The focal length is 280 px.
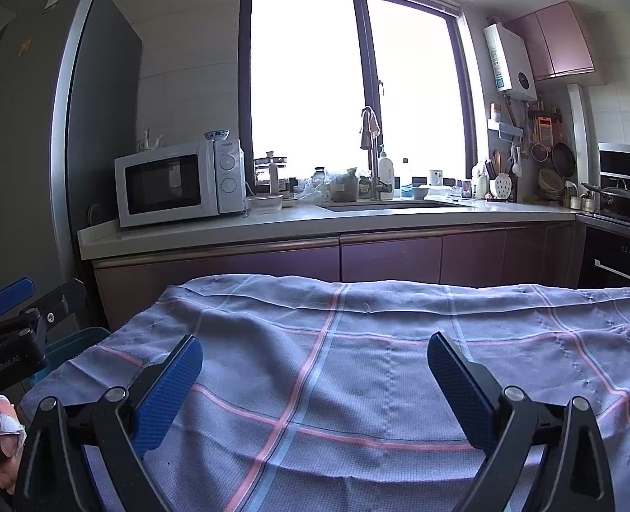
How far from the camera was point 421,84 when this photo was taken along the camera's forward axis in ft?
4.608

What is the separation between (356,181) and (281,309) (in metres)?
0.939

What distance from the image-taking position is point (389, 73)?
4.421ft

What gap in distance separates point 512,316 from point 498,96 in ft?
5.995

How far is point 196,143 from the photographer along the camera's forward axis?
77.6cm

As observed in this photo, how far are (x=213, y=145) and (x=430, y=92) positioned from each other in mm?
1405

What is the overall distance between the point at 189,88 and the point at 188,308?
1167 millimetres

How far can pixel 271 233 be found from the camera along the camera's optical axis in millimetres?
712

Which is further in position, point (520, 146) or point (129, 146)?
point (520, 146)

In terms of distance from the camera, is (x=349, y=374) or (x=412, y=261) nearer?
(x=349, y=374)

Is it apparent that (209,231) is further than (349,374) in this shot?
Yes

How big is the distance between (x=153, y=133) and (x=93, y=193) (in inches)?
18.54

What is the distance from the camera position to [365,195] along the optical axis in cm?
127.6

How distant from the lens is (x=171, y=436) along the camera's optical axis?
17.0cm

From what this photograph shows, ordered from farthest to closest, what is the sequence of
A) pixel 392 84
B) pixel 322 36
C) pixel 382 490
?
pixel 392 84
pixel 322 36
pixel 382 490

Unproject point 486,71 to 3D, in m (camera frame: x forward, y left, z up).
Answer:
(1.293, -1.153, 1.251)

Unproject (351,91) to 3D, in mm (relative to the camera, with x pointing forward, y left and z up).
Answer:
(1327, -203, 902)

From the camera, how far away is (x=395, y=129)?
1.441 metres

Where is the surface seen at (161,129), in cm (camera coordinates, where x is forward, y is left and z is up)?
(105.5, 71.6, 59.4)

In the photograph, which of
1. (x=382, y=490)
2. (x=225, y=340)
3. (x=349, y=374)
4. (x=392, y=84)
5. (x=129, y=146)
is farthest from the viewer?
(x=392, y=84)

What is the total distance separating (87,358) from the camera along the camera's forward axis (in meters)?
0.247

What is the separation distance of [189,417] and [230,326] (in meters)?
0.152

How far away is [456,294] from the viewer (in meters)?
0.387
